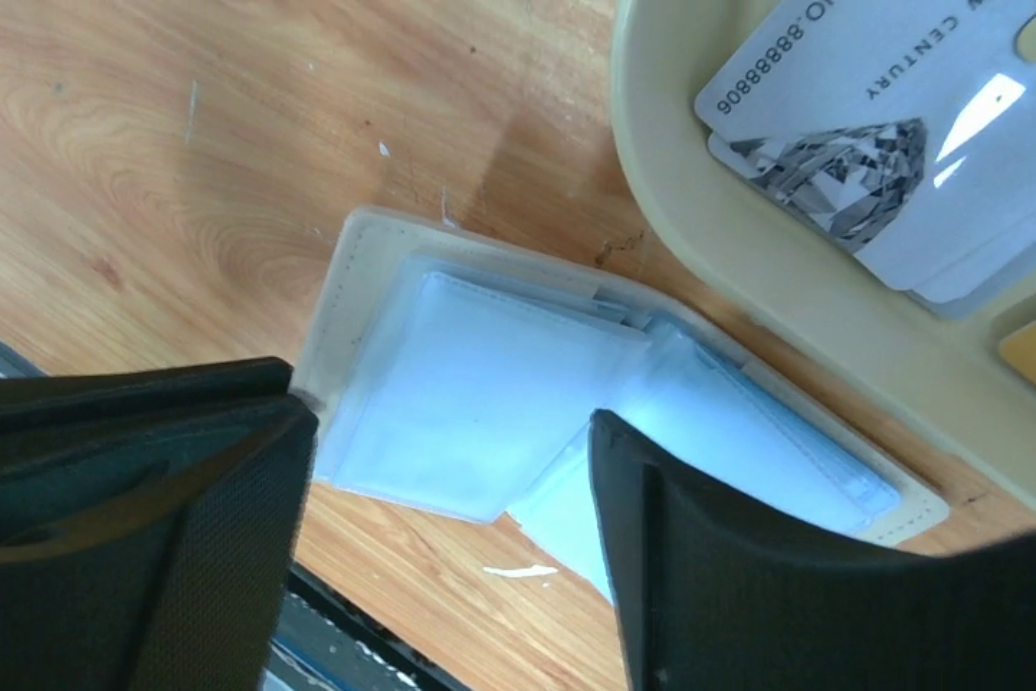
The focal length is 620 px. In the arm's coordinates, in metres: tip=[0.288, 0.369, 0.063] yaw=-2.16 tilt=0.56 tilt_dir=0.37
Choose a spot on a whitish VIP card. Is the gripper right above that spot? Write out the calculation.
Whitish VIP card: pixel (900, 111)
Where the gripper would land: (457, 415)
Error right in the image ≈ 0.072 m
Error up in the image ≈ 0.074 m
Image right, in the arm's axes = (cos(yaw), sin(yaw)) = (cos(-2.16), sin(-2.16)) = (-0.556, -0.831)
Image up, in the arm's axes = (-sin(yaw), cos(yaw)) = (0.831, -0.556)
Move = error right · image right + error up · image up = 0.072 · (-0.556, -0.831) + 0.074 · (0.831, -0.556) = (0.021, -0.101) m
Goal = tip + move = (0.288, 0.369) + (0.021, -0.101) = (0.309, 0.268) m
Distance to move = √(0.021² + (-0.101)²) = 0.103 m
Lined up (within 0.02 m)? 0.103 ≥ 0.02, so no
